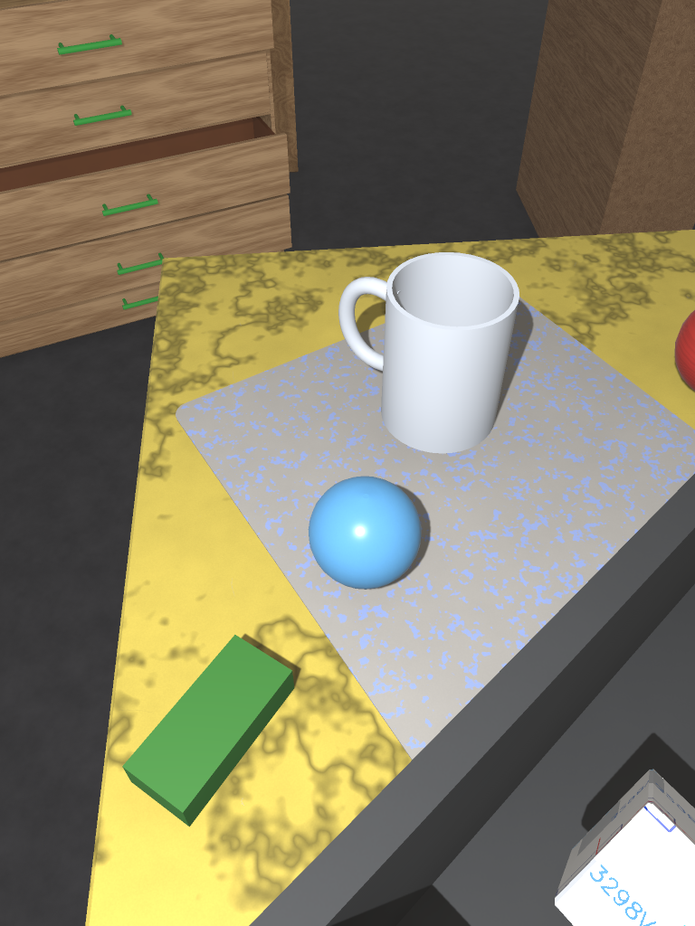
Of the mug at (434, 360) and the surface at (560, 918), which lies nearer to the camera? the surface at (560, 918)
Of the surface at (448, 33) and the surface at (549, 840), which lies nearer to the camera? the surface at (549, 840)
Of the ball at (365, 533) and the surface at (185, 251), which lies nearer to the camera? the ball at (365, 533)
